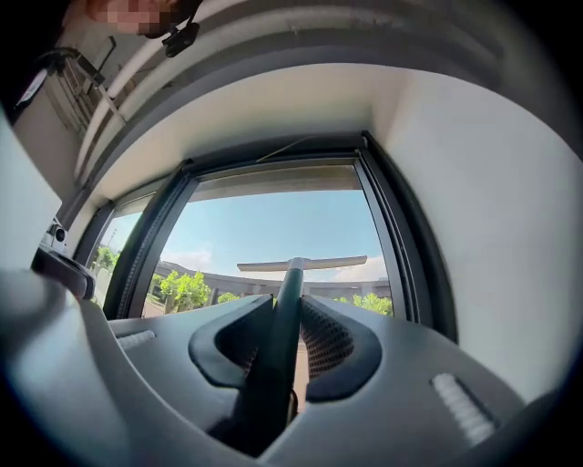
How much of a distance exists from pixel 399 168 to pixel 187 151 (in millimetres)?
906

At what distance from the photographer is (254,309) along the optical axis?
75 millimetres

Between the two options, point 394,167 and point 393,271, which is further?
point 394,167

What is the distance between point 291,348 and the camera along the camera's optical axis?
0.231 ft

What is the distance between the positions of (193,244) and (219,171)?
33.2cm

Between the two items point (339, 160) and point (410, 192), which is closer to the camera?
point (410, 192)

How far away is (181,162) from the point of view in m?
0.604

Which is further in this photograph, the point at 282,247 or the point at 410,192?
the point at 282,247

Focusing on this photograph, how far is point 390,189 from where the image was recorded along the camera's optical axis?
29.8 centimetres

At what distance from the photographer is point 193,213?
1.935ft

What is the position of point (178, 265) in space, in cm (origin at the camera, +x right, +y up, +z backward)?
(-44.5, -14.7, -47.2)

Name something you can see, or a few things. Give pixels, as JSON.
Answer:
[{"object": "dark handle", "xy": [289, 275]}]

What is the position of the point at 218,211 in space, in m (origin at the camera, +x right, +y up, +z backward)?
(-0.313, 0.085, -0.581)

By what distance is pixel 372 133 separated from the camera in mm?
408

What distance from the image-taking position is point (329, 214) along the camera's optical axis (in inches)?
19.22

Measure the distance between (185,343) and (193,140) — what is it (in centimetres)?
80.1

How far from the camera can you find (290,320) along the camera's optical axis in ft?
0.296
